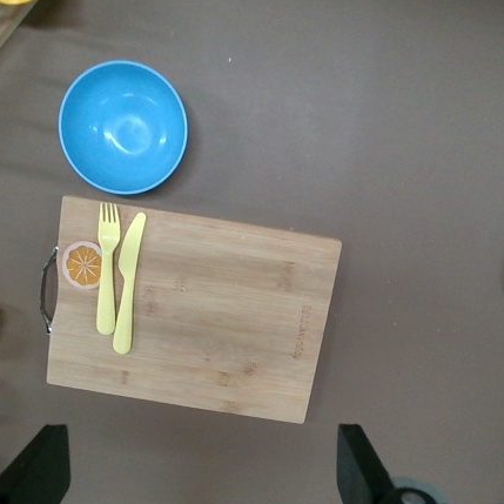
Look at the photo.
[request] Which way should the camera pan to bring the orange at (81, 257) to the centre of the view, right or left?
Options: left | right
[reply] left
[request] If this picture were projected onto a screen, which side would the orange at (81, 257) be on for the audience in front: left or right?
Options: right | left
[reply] left
